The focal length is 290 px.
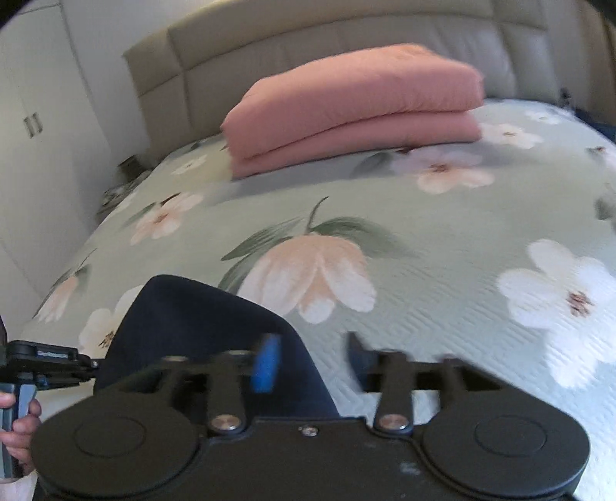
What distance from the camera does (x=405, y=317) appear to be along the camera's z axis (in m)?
0.270

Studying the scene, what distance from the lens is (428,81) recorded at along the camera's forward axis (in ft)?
1.486

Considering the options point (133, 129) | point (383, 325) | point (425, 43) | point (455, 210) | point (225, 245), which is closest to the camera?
point (383, 325)

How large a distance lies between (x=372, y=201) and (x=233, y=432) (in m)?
0.426

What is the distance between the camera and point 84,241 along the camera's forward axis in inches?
48.07

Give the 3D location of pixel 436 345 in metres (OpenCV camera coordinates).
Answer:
(0.117, 0.070, 0.238)

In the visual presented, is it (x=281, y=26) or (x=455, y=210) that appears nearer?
(x=455, y=210)

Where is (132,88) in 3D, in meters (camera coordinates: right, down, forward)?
(-0.992, -1.016, 1.131)

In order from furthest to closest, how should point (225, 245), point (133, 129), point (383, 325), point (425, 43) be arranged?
point (133, 129) → point (425, 43) → point (225, 245) → point (383, 325)

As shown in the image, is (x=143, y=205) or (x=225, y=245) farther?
(x=143, y=205)

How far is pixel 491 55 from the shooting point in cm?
68.2

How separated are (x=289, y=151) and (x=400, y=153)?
9.62 inches

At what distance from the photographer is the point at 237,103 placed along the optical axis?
0.978m

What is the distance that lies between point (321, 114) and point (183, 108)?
83.5 cm

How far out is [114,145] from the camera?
4.504ft

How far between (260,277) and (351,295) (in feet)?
0.415

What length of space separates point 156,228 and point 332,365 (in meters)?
0.537

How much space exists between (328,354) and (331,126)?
0.485m

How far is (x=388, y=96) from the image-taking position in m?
0.488

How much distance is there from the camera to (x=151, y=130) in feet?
3.560

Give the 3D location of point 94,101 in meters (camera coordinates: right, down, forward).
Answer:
(-1.332, -1.036, 1.154)

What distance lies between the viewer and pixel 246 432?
0.174 ft

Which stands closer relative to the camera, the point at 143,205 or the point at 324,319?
the point at 324,319
